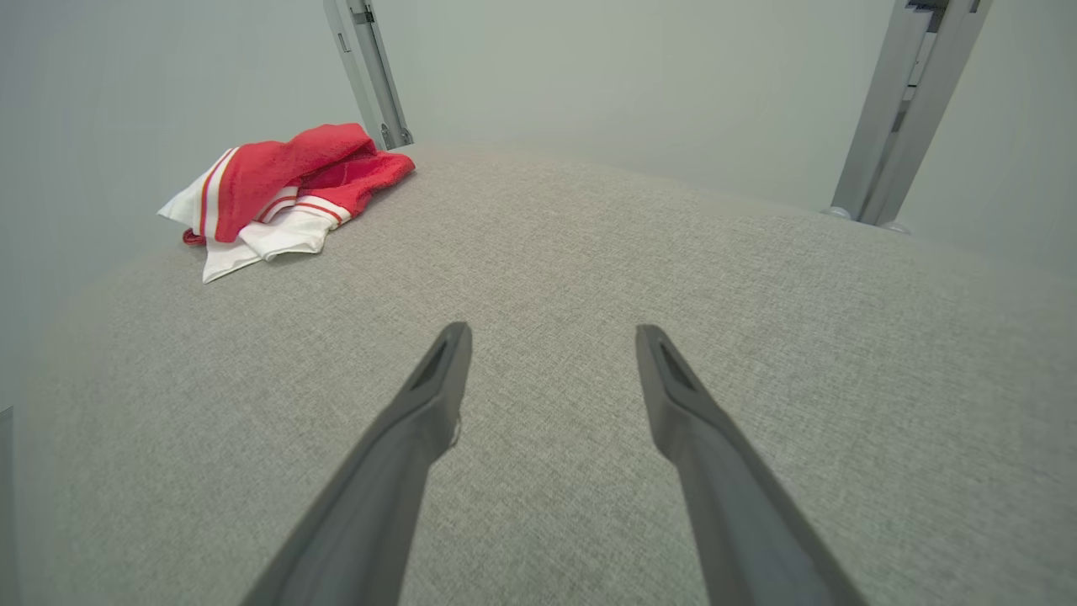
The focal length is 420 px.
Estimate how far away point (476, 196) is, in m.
0.360
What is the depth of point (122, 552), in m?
0.169
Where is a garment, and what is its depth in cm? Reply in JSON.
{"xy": [278, 192], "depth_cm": 34.5}
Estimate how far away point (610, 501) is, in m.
0.148
